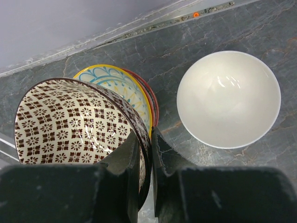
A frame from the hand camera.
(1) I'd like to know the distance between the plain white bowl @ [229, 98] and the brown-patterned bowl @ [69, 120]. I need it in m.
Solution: Looks like 0.200 m.
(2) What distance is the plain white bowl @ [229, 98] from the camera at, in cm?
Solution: About 24.5 cm from the camera.
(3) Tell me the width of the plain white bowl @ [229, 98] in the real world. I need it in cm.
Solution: I'd put it at 11.7 cm.
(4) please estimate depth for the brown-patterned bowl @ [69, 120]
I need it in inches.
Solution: 6.6 in from the camera.
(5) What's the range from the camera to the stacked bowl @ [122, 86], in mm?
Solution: It's 191 mm away.
